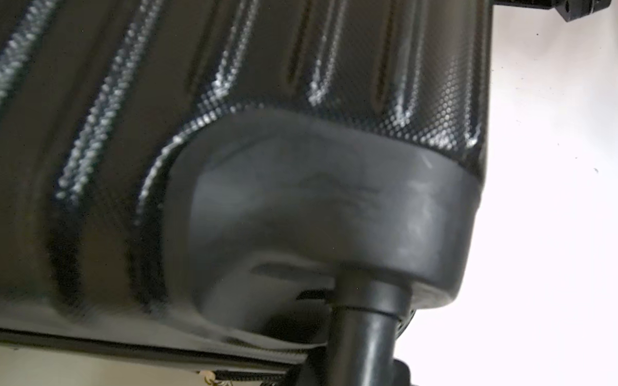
Check which of point 21,145 and point 607,376 is farther from the camera.
Answer:
point 607,376
Can you tell how far point 158,85 is from the camera? Roughly is fine.
Answer:
approximately 74mm
Give me the difference in range between point 562,108 and point 188,52, the first being farther. Roughly is fine.
Answer:
approximately 255mm
